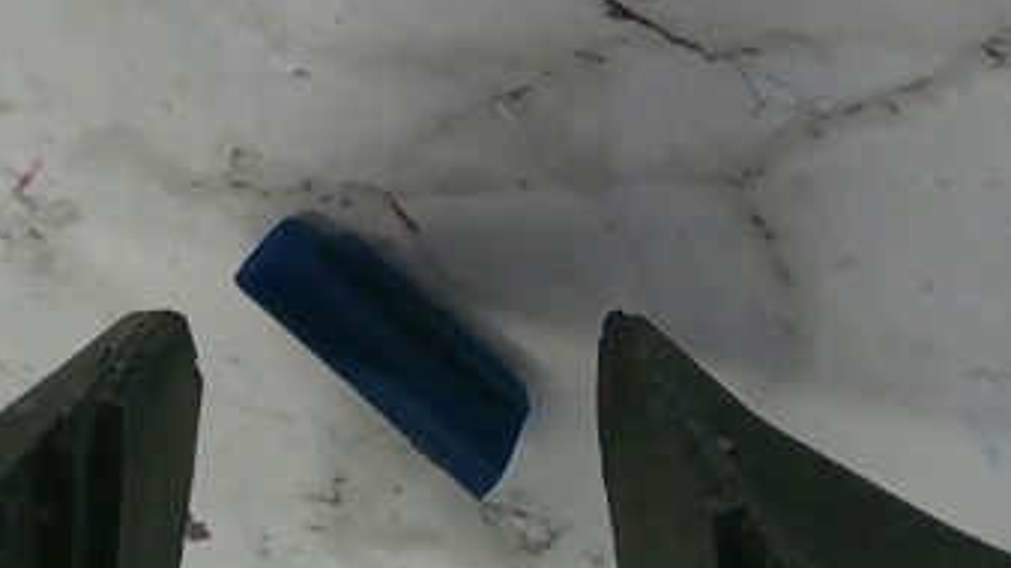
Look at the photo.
Jaw opening for the small dark blue pen cap? -> 0.6 inches
How long is the small dark blue pen cap, measured along its longest visible side? -> 1.6 inches
